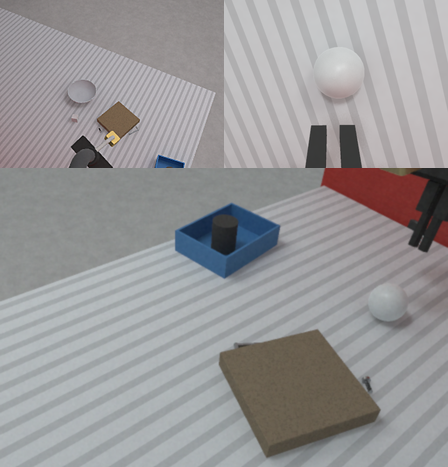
(1) In this image, is the ball at (338, 72) over 400 mm away from the camera? Yes or no?
Solution: no
(2) In this image, is the spot at pixel (299, 128) over 200 mm away from the camera? Yes or no?
Solution: yes
(3) In this image, is the spot at pixel (268, 54) over 500 mm away from the camera? Yes or no?
Solution: no
(4) In this image, is the spot at pixel (273, 93) over 100 mm away from the camera? Yes or no?
Solution: yes
